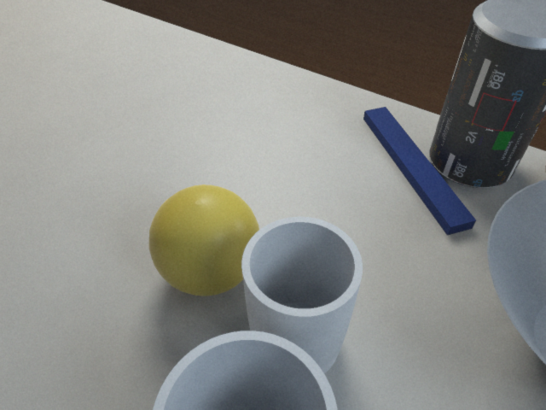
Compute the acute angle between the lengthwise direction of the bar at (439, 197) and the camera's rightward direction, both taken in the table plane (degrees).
73
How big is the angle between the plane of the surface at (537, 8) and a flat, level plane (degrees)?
0
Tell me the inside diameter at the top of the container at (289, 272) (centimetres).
5
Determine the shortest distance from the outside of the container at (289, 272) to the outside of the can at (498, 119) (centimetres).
15
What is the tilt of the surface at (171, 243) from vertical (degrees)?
41
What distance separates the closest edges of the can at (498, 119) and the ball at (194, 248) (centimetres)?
16
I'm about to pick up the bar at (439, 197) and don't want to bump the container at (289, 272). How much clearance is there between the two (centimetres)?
11
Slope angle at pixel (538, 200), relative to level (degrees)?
55
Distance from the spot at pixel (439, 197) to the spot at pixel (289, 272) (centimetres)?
14
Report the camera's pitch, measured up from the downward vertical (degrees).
42
